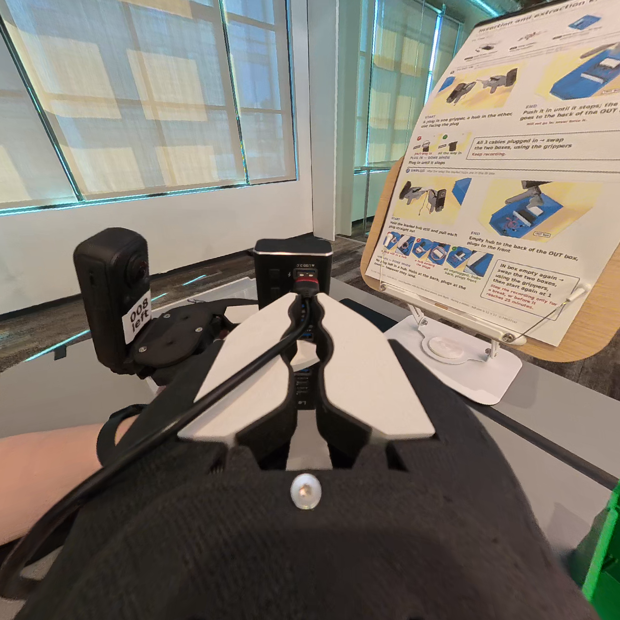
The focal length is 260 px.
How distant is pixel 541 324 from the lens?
0.314m

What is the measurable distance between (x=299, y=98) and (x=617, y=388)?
3633mm

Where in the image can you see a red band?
[305, 278]

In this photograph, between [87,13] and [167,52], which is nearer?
[87,13]

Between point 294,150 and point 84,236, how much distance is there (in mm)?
2384

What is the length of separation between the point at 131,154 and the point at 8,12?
2.848ft

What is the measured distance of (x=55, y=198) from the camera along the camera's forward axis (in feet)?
6.619

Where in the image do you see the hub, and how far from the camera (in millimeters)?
(285, 255), 162 millimeters

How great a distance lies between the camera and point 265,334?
0.099 m

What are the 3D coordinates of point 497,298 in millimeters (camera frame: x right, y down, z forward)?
(248, -15, 345)

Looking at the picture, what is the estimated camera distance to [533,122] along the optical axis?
0.316m

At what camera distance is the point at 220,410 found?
0.232ft

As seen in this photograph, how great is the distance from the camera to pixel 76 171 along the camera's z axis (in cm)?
203.5

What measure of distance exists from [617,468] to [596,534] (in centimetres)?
19.3

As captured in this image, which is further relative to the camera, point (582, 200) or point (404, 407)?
point (582, 200)

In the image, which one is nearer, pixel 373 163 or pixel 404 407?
pixel 404 407

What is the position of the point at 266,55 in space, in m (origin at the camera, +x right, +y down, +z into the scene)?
(-0.443, -2.578, 2.633)

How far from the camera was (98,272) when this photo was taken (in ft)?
0.515

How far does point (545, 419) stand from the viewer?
0.383 meters
